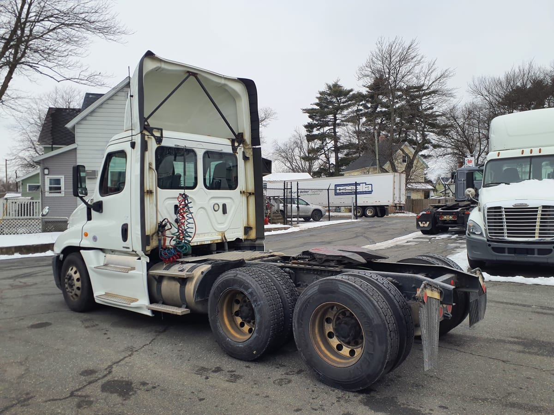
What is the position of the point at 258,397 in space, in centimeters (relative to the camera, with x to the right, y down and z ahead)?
(-15, 153, 341)

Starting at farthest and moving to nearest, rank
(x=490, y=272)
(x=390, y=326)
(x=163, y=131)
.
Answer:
(x=490, y=272) > (x=163, y=131) > (x=390, y=326)

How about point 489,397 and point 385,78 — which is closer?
point 489,397

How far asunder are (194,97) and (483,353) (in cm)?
486

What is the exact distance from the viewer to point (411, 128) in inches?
1698

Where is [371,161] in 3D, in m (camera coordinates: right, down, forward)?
(11.65, -5.70, 52.03)

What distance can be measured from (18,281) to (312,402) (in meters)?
7.96

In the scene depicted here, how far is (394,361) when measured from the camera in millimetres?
3303

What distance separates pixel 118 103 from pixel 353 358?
2027 cm

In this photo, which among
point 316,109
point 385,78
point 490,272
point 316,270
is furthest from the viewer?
point 316,109

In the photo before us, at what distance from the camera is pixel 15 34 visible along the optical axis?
19.4 m

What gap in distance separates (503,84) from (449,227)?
93.1 feet

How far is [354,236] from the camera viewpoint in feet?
58.6

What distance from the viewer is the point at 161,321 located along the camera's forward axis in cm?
569

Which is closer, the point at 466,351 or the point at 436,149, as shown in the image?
the point at 466,351

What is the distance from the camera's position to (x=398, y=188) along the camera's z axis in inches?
1320

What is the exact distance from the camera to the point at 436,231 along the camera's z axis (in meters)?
16.9

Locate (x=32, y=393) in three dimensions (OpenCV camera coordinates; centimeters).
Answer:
(-206, 157, 357)

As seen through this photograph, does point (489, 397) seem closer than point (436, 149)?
Yes

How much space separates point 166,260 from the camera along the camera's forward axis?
5.23 metres

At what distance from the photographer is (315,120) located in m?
56.1

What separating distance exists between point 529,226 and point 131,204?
6.98m

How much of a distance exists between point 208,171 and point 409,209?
3936 cm
